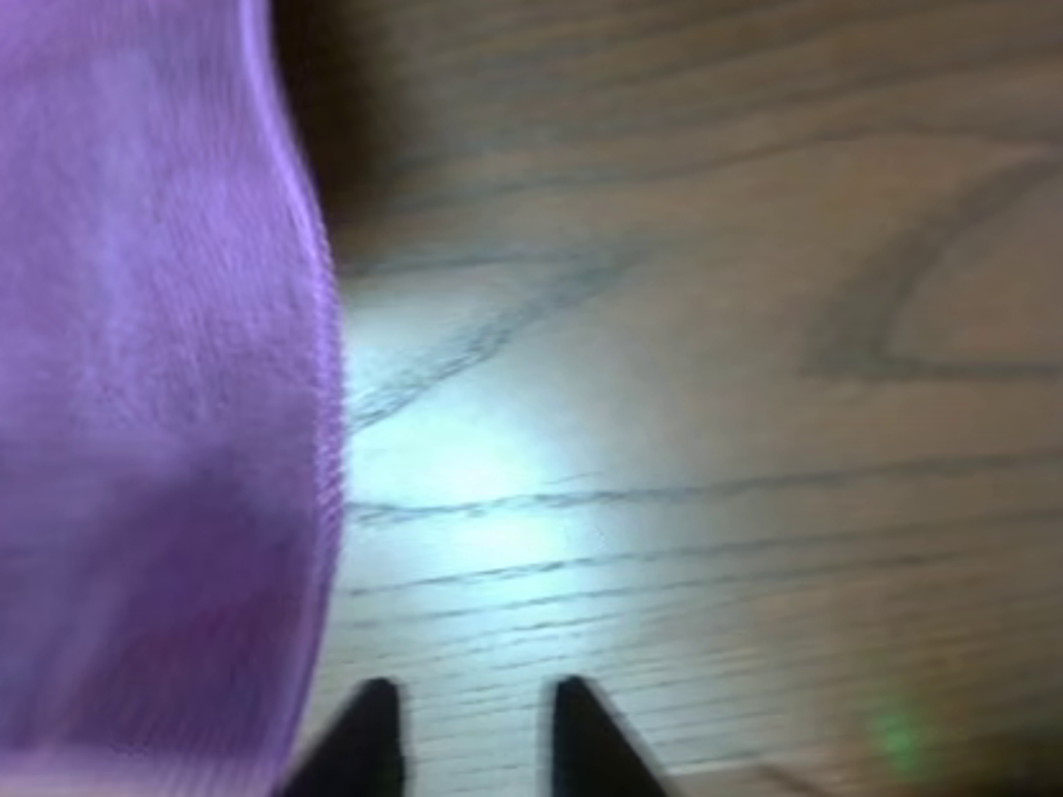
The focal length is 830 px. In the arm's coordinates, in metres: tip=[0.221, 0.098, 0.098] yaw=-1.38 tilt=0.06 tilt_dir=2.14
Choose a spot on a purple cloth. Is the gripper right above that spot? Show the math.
Purple cloth: pixel (1, 372)
Where the gripper would land: (499, 375)
Error right in the picture ≈ -0.123 m
Error up in the picture ≈ -0.003 m
Picture right, in the arm's axes = (cos(yaw), sin(yaw)) = (cos(-1.38), sin(-1.38)) = (0.190, -0.982)
Picture up, in the arm's axes = (-sin(yaw), cos(yaw)) = (0.982, 0.190)
Move = error right × picture right + error up × picture up = -0.123 × (0.190, -0.982) + (-0.003) × (0.982, 0.190) = (-0.026, 0.120) m
Target = tip + move = (0.221, 0.098) + (-0.026, 0.120) = (0.195, 0.218) m
Distance to move = √((-0.026)² + 0.120²) = 0.123 m
Lined up (within 0.02 m)? 0.123 ≥ 0.02, so no
